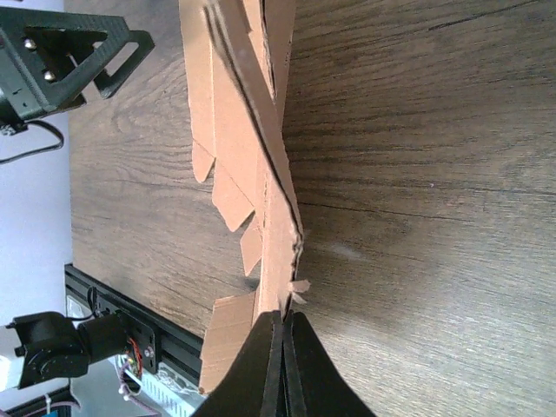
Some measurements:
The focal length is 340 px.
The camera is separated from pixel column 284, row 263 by 104 millimeters.
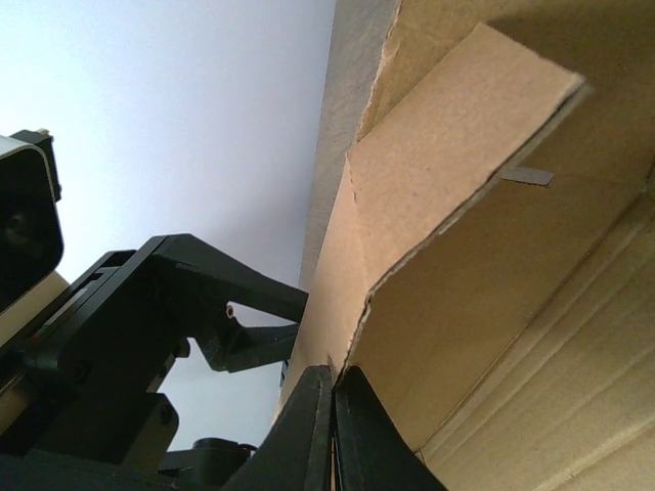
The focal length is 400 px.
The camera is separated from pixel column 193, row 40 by 595 millimeters.
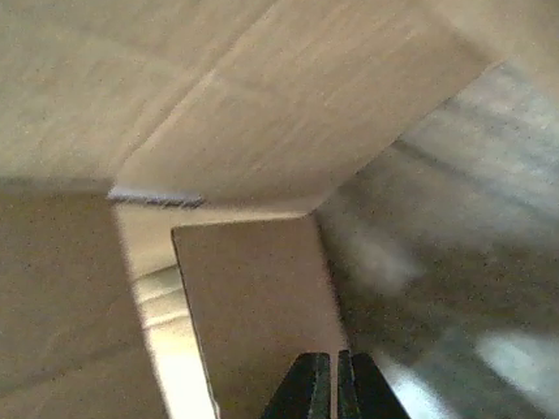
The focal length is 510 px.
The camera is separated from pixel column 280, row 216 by 117 millimeters.
